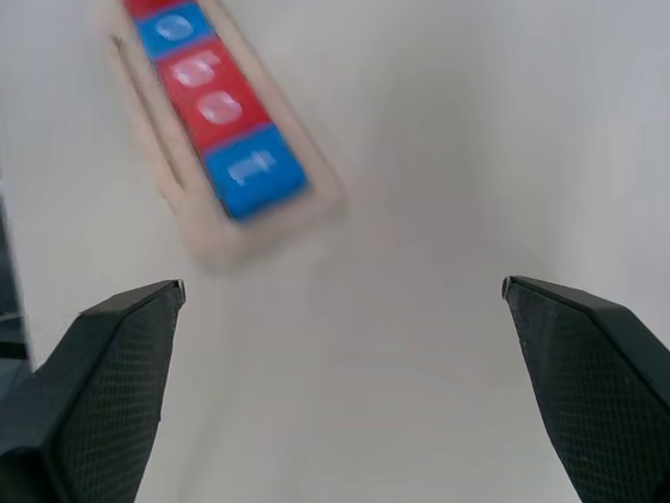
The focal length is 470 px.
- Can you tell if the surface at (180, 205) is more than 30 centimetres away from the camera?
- nope
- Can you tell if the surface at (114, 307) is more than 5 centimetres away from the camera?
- yep
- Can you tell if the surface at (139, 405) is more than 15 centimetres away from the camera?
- nope
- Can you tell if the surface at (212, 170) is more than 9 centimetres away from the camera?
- yep
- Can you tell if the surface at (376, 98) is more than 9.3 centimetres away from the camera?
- yep
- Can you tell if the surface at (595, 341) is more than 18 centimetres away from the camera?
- nope
